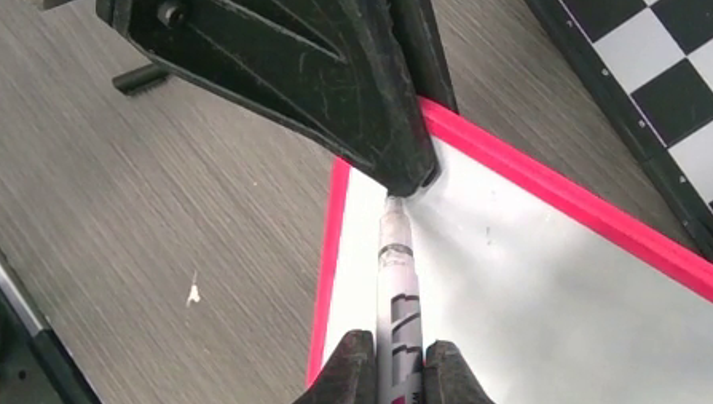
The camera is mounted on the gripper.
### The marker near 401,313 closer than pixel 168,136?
Yes.

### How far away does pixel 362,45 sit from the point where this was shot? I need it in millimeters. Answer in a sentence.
The depth of pixel 362,45 is 156 millimeters.

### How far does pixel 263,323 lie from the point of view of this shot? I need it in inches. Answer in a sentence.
The distance from the camera to pixel 263,323 is 17.3 inches.

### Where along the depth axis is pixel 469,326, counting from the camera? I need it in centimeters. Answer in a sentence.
The distance between the lens and pixel 469,326 is 19.1 centimeters.

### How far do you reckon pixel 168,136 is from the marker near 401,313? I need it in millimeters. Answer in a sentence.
The marker near 401,313 lies at a distance from pixel 168,136 of about 378 millimeters.

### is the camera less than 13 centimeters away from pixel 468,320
No.

